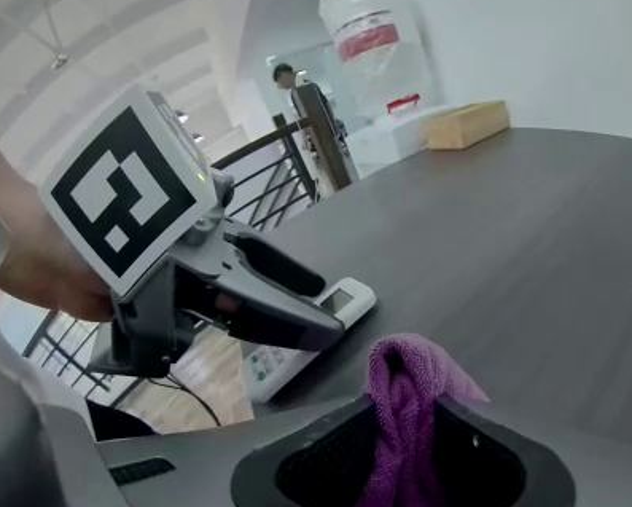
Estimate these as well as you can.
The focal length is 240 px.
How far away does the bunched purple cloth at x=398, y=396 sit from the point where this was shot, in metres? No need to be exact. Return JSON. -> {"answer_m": 0.09}
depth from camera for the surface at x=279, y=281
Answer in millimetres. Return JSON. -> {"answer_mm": 221}
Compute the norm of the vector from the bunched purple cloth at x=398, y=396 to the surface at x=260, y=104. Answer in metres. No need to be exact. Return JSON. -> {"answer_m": 4.61}
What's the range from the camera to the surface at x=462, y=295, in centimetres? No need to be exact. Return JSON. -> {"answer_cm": 17}
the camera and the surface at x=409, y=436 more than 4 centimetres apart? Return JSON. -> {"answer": true}
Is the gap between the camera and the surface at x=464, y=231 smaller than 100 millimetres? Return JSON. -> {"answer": false}
